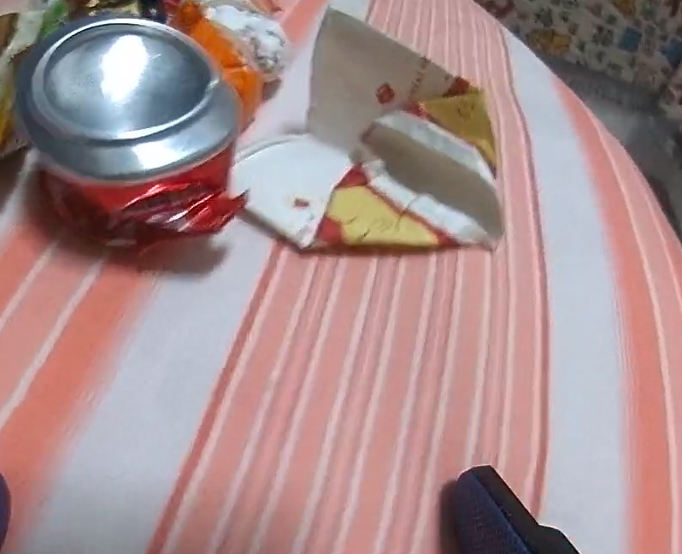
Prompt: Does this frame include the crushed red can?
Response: Yes.

